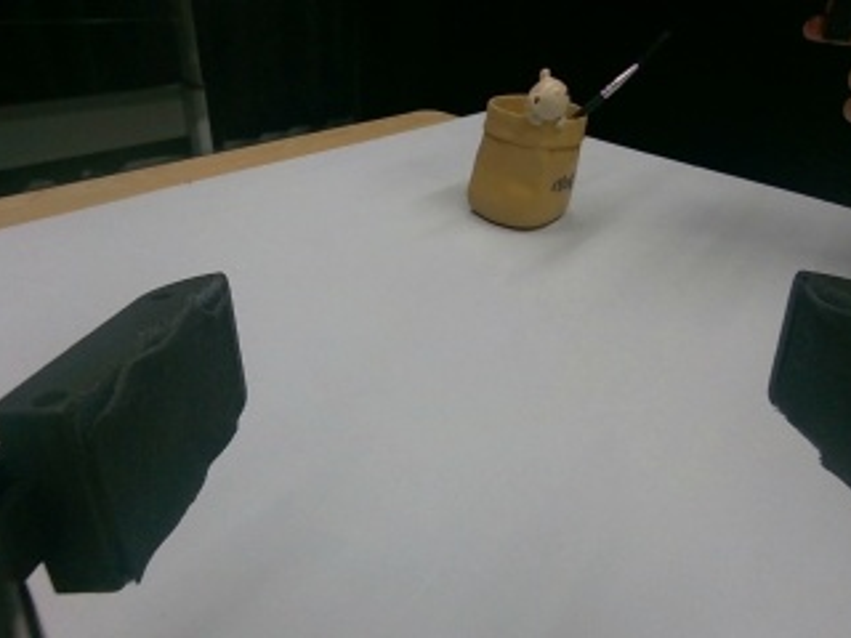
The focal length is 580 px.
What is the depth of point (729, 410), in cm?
26.8
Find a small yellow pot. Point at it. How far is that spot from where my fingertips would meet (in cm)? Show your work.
Where the fingertips would meet: pixel (517, 351), depth ~ 11.2 cm
Small yellow pot: pixel (522, 179), depth ~ 39.7 cm
Ahead = object depth - fingertip depth = 39.7 - 11.2 = 28.5 cm
Right of the fingertips ~ 3.1 cm
Down from the fingertips ~ -10.2 cm
Total distance = sqrt(ahead**2 + right**2 + down**2) = sqrt(28.5**2 + 3.1**2 + (-10.2)**2) = 30.4 cm
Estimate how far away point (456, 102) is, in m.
1.25
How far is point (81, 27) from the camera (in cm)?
166.0
